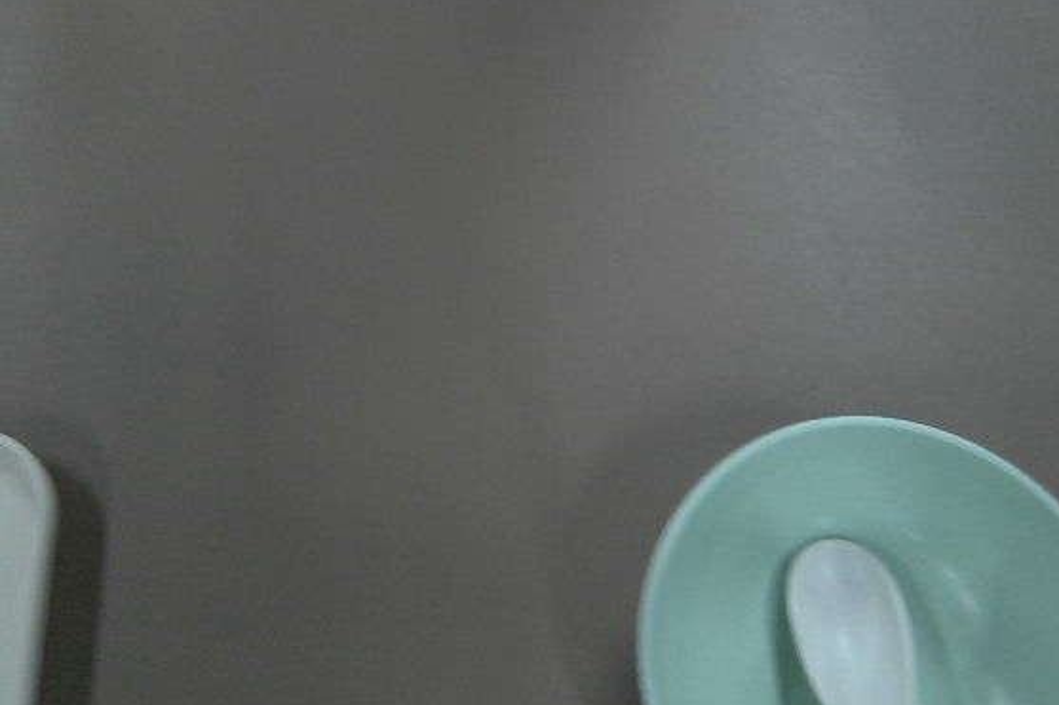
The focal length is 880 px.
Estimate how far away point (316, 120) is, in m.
0.379
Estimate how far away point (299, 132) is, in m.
0.376
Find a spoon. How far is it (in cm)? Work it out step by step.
Location: (847, 612)
Opposite edges: (805, 671), (912, 655)
Span in pixels = sqrt((912 - 805)^2 + (671 - 655)^2) = 108 px
Actual span ≈ 3.4 cm
Distance from the camera = focal length * actual span / span in pixels = 880 * 3.4 / 108 = 27.7 cm
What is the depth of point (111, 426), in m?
0.324
